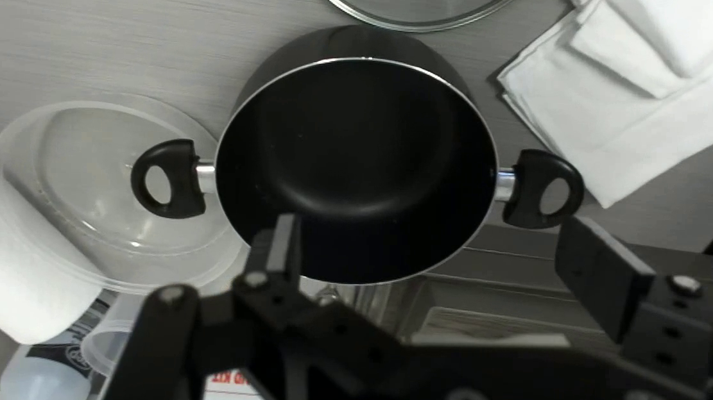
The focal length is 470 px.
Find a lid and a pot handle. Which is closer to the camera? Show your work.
Lid: at (68, 148), depth ≈ 51.2 cm
Pot handle: at (541, 167), depth ≈ 40.3 cm
Comparison: 40.3 < 51.2
Answer: pot handle
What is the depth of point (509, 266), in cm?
52.7
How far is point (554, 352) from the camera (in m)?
0.10
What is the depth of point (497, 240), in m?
0.56
